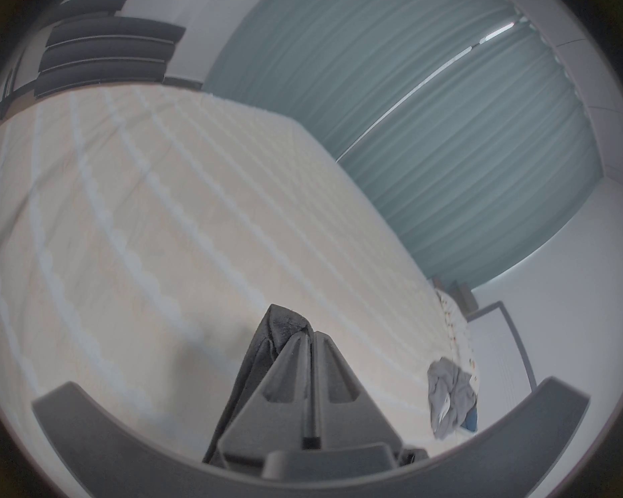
Operator: How far off is the spot at pixel (387, 145) from whoever took this picture?
Robot: 1040 mm
Operator: Camera distance of the spot at pixel (240, 238)?
Robot: 221 mm
Operator: whether the spot at pixel (360, 264) is farther from the viewer than the spot at pixel (336, 143)
Robot: no
Operator: Could you work out the distance between the spot at pixel (336, 143) and the spot at pixel (312, 122)?
Robot: 248 mm
Operator: What distance separates the spot at pixel (453, 281) from the camera?
Robot: 1334 mm
Operator: Work out how far the spot at pixel (447, 264) is from the camera's viewpoint.
Robot: 1278 mm
Operator: Work out how far the spot at pixel (312, 122) is from the camera's viewpoint.
Robot: 1125 mm
Operator: Give the 3D distance separating the spot at pixel (387, 145) and the spot at pixel (447, 264).
Robot: 1106 mm
